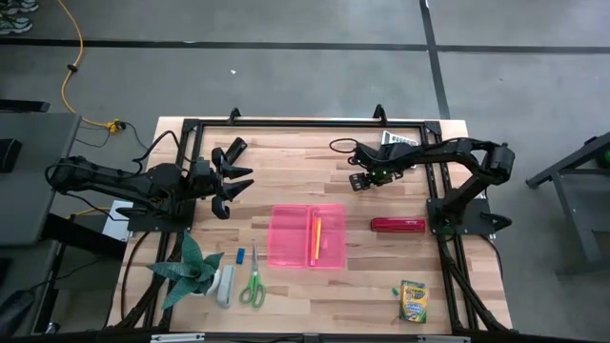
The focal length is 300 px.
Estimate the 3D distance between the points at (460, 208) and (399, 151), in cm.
26.2
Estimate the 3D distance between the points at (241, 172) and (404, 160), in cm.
43.4
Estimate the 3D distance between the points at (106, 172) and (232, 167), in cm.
30.9
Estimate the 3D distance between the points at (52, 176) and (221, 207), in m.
0.455
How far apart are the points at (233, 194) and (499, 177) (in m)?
0.627
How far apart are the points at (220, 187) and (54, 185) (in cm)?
42.8
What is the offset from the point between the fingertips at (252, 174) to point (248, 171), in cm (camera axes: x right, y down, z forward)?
-1.1, -1.0, 0.7
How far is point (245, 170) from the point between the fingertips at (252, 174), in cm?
2.1
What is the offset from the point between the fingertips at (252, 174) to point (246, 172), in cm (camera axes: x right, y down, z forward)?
-1.7, -0.5, 1.3
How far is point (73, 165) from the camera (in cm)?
79.2
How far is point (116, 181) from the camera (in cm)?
75.5
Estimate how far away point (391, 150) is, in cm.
84.7
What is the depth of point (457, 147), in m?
0.711
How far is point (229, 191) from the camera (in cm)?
76.5
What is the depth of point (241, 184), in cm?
76.4
